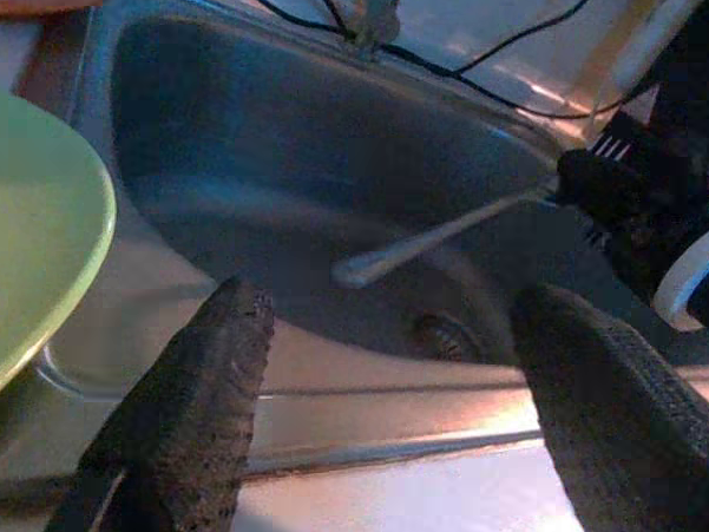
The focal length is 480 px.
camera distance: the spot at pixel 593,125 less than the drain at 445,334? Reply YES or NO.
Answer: NO
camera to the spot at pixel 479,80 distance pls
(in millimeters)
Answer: It's about 583 mm away.
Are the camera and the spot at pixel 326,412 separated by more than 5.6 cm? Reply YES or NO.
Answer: YES
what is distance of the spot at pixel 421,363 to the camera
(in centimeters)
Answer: About 16.4 cm from the camera.
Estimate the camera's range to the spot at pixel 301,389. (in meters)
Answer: 0.134 m or so.
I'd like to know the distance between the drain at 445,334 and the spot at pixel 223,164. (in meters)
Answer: It comes to 0.285 m.
